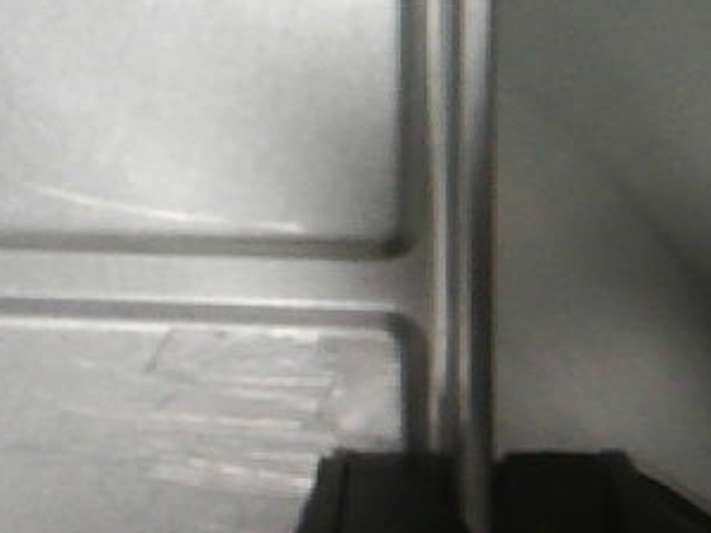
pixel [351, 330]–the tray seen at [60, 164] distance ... 4 cm
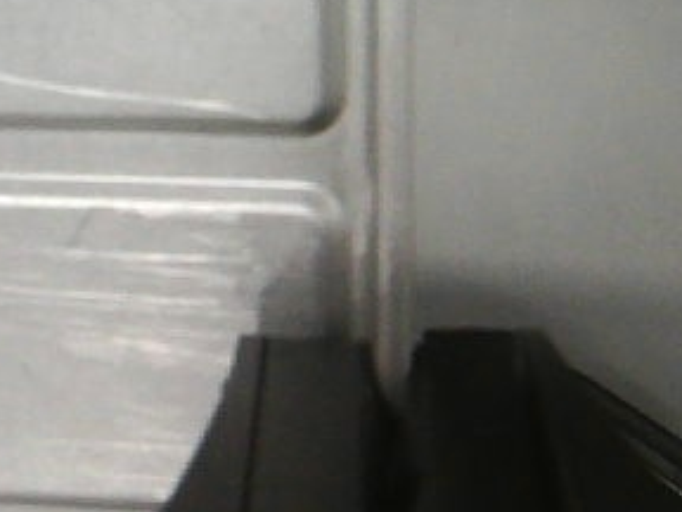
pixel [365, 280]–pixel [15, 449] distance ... 5 cm
